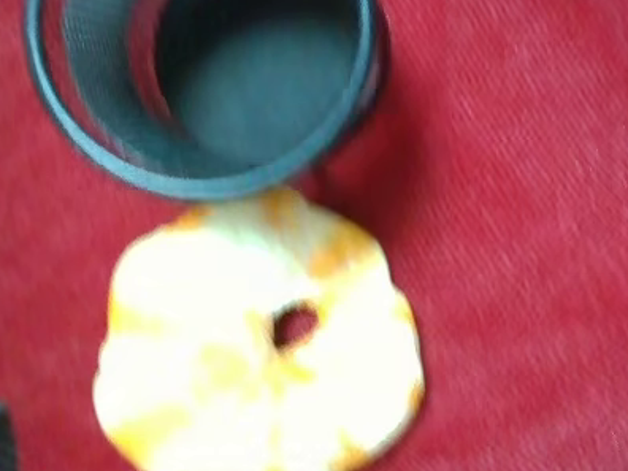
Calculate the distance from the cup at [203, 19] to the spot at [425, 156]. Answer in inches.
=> roughly 3.4 in
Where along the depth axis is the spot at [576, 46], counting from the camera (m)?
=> roughly 0.312 m
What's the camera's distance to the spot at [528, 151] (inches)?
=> roughly 12.5 in
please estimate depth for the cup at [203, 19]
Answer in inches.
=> roughly 12.2 in
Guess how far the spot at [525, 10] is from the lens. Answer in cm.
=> roughly 31.3 cm
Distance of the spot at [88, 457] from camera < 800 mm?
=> yes
